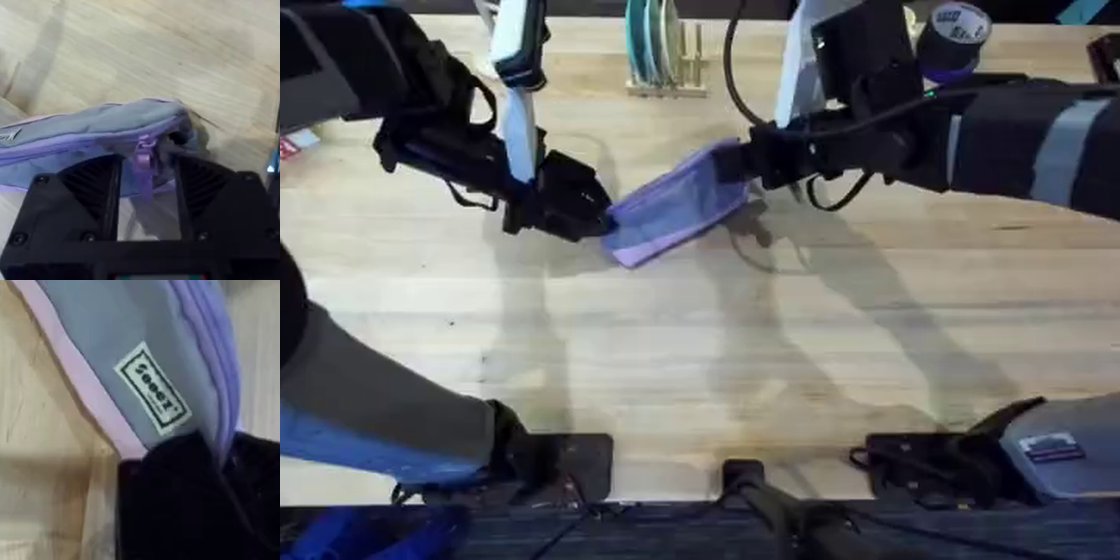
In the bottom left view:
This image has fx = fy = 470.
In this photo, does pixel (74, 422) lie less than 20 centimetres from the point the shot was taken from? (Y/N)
N
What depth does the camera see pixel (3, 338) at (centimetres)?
26.0 centimetres
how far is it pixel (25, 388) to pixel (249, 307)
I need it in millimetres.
149 millimetres
